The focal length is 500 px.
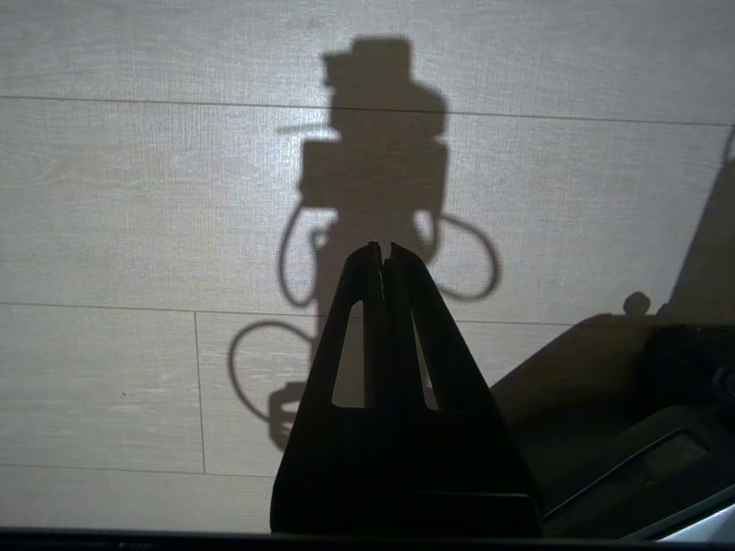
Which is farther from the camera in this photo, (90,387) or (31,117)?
(90,387)

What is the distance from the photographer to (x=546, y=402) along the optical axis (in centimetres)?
53.7

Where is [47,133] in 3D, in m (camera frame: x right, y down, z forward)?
(-0.291, -0.129, 0.434)

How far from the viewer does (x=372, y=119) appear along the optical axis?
1.459 ft

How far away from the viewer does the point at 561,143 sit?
1.506ft

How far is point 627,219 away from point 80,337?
0.56 metres

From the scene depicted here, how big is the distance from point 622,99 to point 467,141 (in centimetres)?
13.8

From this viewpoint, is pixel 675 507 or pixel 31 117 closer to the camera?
pixel 675 507

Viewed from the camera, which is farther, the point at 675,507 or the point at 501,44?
the point at 501,44

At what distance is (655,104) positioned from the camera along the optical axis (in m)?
0.45

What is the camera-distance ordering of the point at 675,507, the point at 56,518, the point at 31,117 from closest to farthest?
the point at 675,507 < the point at 31,117 < the point at 56,518

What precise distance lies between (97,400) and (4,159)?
25.9cm

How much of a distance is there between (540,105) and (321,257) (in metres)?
0.24

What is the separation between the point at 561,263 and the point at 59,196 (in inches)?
19.07

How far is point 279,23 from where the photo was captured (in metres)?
0.42

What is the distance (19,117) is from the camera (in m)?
0.43

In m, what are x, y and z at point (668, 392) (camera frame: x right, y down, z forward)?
(0.265, 0.104, 0.449)

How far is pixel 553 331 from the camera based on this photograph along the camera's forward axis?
1.685 feet

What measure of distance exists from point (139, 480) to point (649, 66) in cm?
66.3

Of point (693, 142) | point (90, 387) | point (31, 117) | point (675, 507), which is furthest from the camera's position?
point (90, 387)

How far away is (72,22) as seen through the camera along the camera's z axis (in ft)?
1.34

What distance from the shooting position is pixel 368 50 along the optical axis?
1.402ft

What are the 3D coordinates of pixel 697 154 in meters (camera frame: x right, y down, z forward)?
(0.300, -0.110, 0.467)
